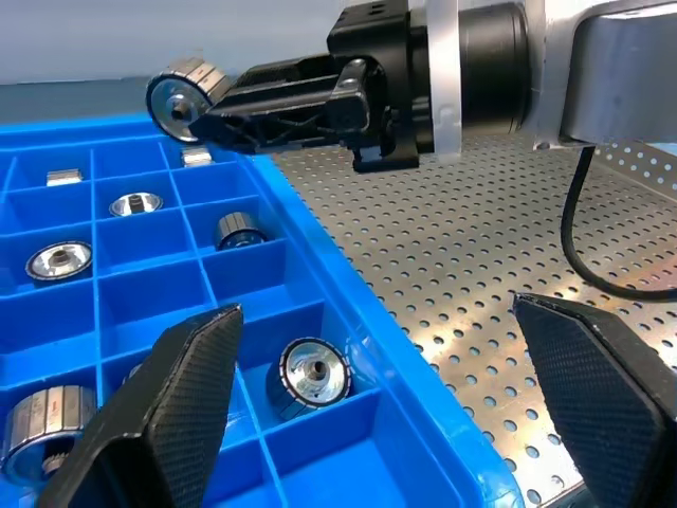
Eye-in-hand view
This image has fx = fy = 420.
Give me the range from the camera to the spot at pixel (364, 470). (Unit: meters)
I'd say 0.191 m.
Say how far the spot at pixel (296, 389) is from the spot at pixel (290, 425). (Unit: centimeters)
They're about 2.6 cm apart.
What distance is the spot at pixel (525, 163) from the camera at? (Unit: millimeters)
Around 522 mm.
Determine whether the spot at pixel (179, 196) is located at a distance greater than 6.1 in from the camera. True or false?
true
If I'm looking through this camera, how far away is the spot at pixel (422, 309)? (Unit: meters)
Somewhere near 0.302 m.
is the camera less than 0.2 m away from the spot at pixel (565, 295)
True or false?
false
